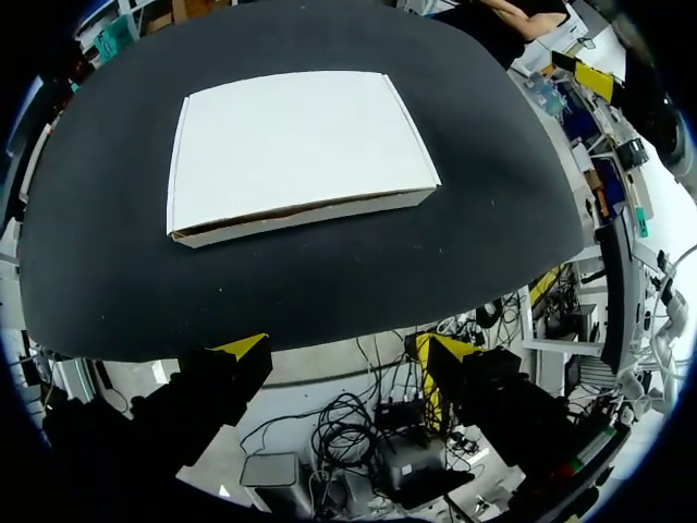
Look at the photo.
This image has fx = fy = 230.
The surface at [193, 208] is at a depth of 12.0cm.
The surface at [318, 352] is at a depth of 80.7cm.
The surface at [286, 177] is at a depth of 13.7cm.
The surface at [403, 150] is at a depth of 15.9cm.
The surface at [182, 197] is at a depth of 11.9cm.
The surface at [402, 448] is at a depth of 63.1cm.
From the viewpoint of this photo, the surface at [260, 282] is 16.2cm away.
